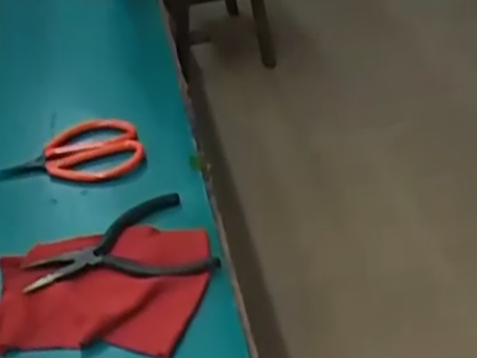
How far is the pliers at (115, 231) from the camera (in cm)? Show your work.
Edges: (26, 286), (219, 265)
Actual size across the view: about 12.9 cm
Apparent size = sqrt((219 - 26)^2 + (286 - 265)^2) = 194 px
Focal length: about 750 px
Depth = focal length * actual size / apparent size = 750 * 12.9 / 194 = 49.9 cm
